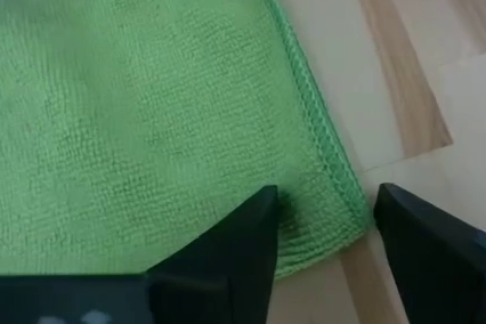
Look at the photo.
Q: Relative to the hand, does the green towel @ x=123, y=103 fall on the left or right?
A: left
